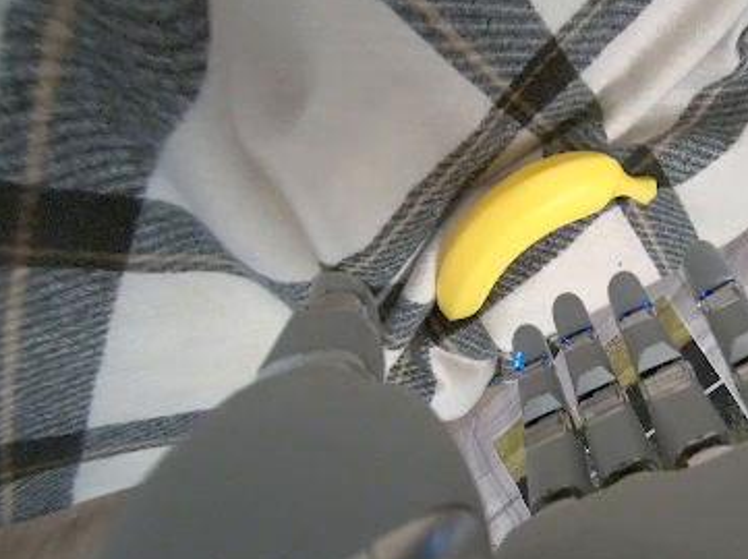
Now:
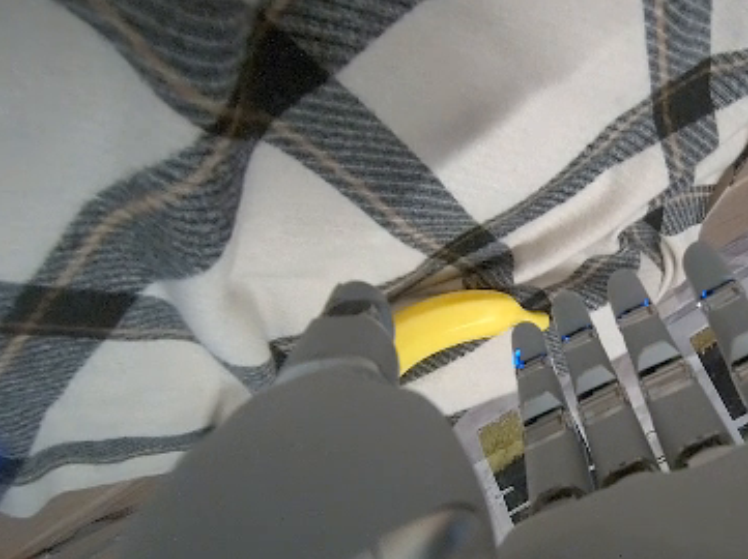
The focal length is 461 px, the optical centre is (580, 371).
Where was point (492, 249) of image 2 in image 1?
[572, 97]
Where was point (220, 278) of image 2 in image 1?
[225, 139]
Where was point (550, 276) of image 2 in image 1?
[650, 126]
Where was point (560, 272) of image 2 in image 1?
[662, 119]
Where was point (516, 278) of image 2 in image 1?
[610, 131]
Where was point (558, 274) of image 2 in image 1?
[659, 123]
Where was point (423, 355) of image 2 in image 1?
[508, 255]
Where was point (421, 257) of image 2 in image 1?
[486, 104]
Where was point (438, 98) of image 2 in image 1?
out of view
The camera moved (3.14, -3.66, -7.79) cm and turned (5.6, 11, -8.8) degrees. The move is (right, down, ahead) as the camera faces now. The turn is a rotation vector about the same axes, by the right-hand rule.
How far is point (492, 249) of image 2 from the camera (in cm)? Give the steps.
Same point in image 1: (572, 97)
Lens distortion: small, but non-square pixels can throw off triangulation
Depth ≈ 33.4 cm
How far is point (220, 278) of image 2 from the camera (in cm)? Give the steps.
Same point in image 1: (225, 139)
Lens distortion: small, but non-square pixels can throw off triangulation
Depth ≈ 21.2 cm
